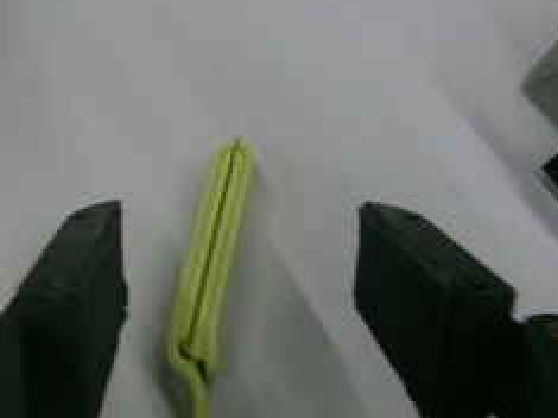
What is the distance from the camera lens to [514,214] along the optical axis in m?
0.144

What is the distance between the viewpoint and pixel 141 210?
12.9cm

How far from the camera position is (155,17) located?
156 mm

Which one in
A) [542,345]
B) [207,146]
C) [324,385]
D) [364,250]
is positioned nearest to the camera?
[542,345]

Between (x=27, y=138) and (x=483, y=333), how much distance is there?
0.386ft

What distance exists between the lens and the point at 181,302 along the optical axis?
10.9 centimetres

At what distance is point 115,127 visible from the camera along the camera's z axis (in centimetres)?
13.8

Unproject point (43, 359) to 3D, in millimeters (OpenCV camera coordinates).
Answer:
(-31, 20, 64)

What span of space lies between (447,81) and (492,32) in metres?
0.026

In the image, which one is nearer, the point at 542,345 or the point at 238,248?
the point at 542,345

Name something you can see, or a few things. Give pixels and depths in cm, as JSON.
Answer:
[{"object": "slim yellow-green clip", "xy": [212, 271], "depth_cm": 11.3}]

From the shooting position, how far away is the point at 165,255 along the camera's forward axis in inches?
4.93

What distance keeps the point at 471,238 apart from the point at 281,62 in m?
0.071

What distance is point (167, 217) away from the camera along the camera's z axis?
0.130 m

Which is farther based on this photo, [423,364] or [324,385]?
[324,385]

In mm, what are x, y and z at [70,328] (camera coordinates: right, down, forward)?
(-27, 16, 64)

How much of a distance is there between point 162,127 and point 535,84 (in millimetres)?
105

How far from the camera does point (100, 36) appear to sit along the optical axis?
0.150 meters
